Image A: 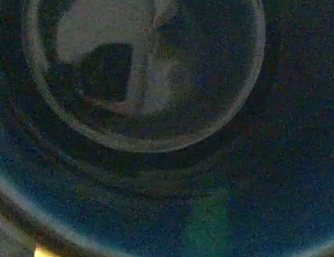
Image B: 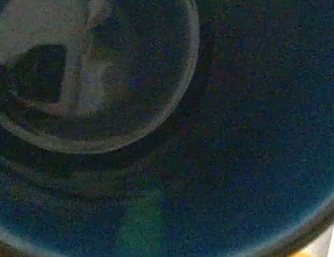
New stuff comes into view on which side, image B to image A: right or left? Left
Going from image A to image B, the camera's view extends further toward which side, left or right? Right
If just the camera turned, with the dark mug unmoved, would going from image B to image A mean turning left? Yes
